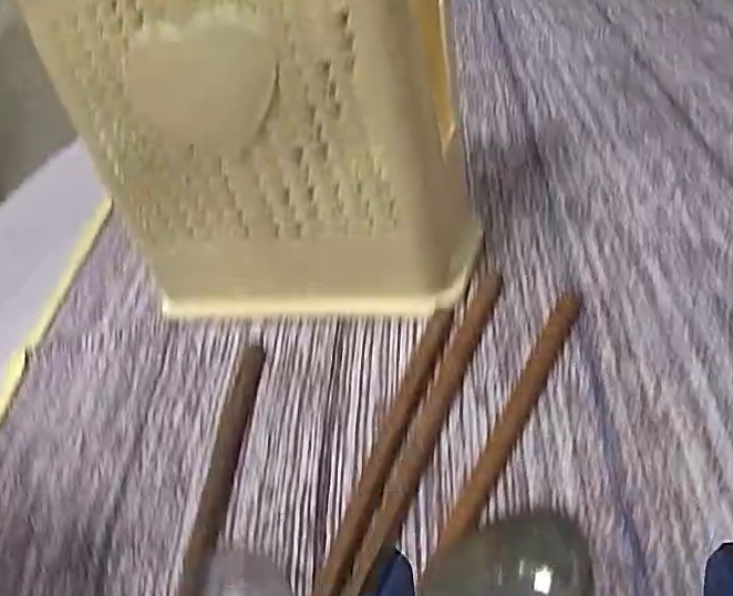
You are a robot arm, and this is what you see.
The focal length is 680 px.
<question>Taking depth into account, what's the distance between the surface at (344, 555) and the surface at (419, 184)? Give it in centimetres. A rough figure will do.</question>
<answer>11</answer>
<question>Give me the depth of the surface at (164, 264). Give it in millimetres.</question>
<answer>265</answer>
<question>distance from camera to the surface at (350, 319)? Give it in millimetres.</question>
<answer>249</answer>
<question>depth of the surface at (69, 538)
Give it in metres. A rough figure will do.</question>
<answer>0.20</answer>
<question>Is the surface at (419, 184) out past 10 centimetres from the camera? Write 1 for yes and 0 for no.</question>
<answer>1</answer>
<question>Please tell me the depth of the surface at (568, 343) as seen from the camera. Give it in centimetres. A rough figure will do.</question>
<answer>21</answer>
